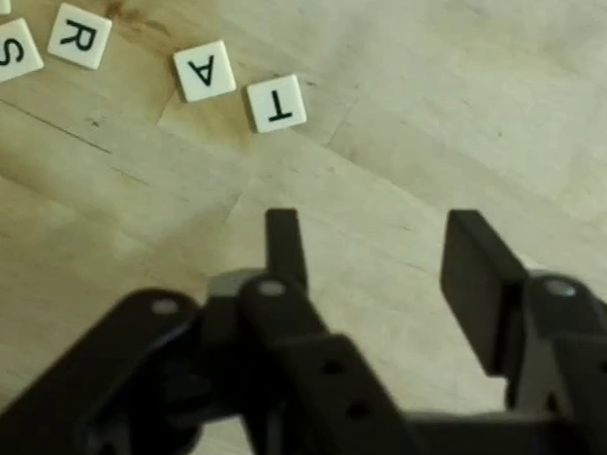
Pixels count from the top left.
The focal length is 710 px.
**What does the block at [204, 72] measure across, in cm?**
1.9 centimetres

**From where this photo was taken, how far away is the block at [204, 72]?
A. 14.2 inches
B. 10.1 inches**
B

